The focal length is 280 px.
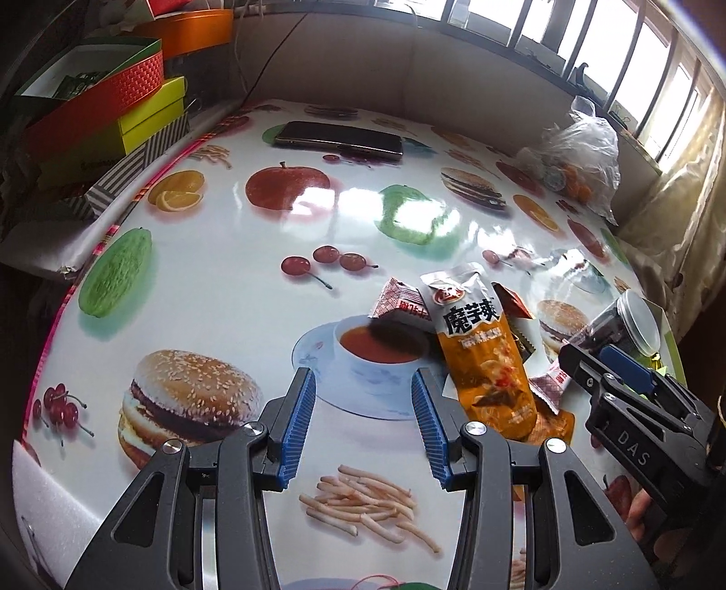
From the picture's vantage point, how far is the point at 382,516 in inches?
4.25

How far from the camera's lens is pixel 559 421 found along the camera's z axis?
140 mm

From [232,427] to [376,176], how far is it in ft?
0.827

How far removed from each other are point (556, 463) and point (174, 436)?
0.533 ft

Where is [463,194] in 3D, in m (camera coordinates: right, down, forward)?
(0.113, -0.121, 0.275)

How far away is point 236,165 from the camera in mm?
239

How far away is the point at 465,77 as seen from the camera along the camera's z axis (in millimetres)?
359

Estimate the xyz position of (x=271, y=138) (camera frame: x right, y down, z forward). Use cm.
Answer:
(-10.8, -20.2, 28.3)

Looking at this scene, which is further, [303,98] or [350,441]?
[303,98]

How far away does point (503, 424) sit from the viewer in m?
0.132

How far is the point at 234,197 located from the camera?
0.211 m

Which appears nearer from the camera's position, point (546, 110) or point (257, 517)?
point (257, 517)

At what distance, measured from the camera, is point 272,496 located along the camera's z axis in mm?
106

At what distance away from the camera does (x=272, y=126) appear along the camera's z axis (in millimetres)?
305

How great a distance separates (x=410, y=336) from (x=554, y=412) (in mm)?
115

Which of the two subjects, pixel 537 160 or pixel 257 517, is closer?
pixel 257 517

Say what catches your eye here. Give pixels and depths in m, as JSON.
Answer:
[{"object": "orange pouch", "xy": [483, 359], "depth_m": 0.142}]

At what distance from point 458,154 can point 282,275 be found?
0.330 m
